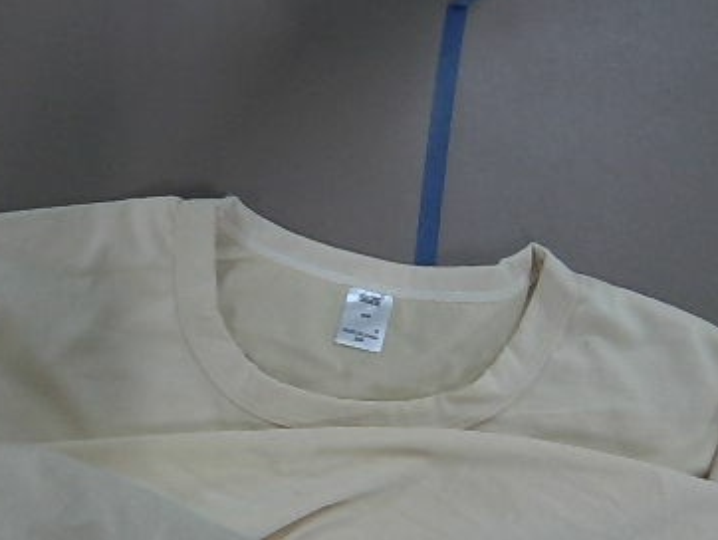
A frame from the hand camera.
How far back from the lens is pixel 270,356? Answer in a sentence.
=> Pixel 270,356 appears at a camera distance of 0.405 m.
I want to know how far pixel 30,159 is from the camera. Answer in a sentence.
=> By my estimate, pixel 30,159 is 0.407 m from the camera.
Pixel 123,193 from pixel 244,491, distance? Answer in a sentence.
=> Pixel 244,491 lies at a distance from pixel 123,193 of about 0.142 m.
